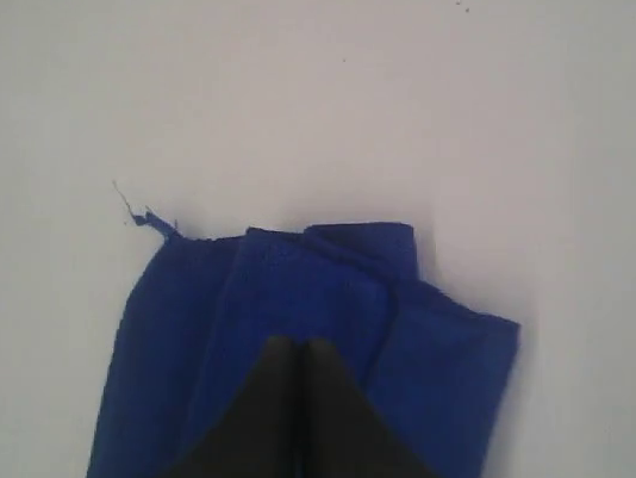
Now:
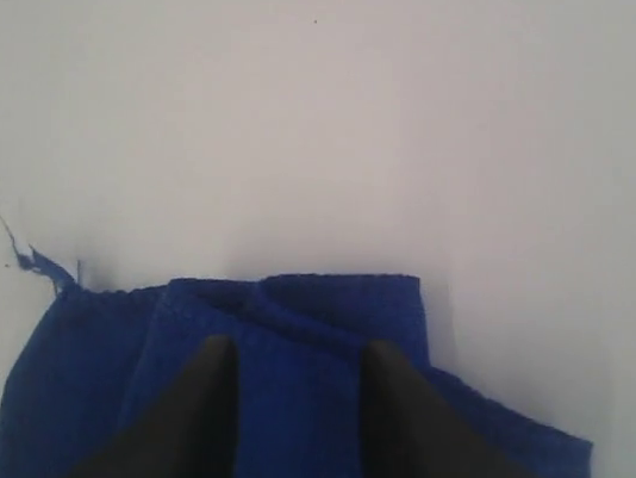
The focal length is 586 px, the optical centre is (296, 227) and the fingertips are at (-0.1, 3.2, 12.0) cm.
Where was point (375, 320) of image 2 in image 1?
[382, 248]
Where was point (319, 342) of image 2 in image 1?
[347, 260]
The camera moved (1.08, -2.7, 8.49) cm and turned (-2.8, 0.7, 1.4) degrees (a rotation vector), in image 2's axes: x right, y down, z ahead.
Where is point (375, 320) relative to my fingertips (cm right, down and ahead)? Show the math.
In image 1: (382, 248)
Lens distortion: small
Corrected for the turn = (382, 248) rotated by (2.8, -0.7, -1.4) degrees = (375, 217)
Shift in y = 217 - 320 = -103 px
Pixels from centre = 217 - 227 = -10 px
Depth = (focal length · move down - pixels from centre · move ahead) / shift = (586 · (-2.7) - (-10) · 8.49) / (-103) = (-1582.2 - (-84.9)) / (-103) = -1497.3 / (-103) = 14.5 cm
Right of the camera = (x - centre x) · depth / focal length = (375 - 296) · 14.5 / 586 = 2.0 cm
Down from the camera = (y - centre y) · depth / focal length = (320 - 227) · 14.5 / 586 = 2.3 cm
Offset = (right, down, depth) - fingertips = (2.0, 2.3, 14.5) - (-0.1, 3.2, 12.0) = (2.1, -0.9, 2.5) cm
Between the fingers? no
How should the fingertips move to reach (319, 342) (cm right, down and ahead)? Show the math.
In image 1: (347, 260)
Lens distortion: small
Corrected for the turn = (347, 260) rotated by (2.8, -0.7, -1.4) degrees = (340, 230)
Shift in y = 230 - 342 = -112 px
Pixels from centre = 230 - 227 = 3 px
Depth = (focal length · move down - pixels from centre · move ahead) / shift = (586 · (-2.7) - 3 · 8.49) / (-112) = (-1582.2 - 25.47) / (-112) = -1607.67 / (-112) = 14.4 cm
Right of the camera = (x - centre x) · depth / focal length = (319 - 296) · 14.4 / 586 = 0.6 cm
Down from the camera = (y - centre y) · depth / focal length = (342 - 227) · 14.4 / 586 = 2.8 cm
Offset = (right, down, depth) - fingertips = (0.6, 2.8, 14.4) - (-0.1, 3.2, 12.0) = (0.7, -0.4, 2.4) cm
Between the fingers? no
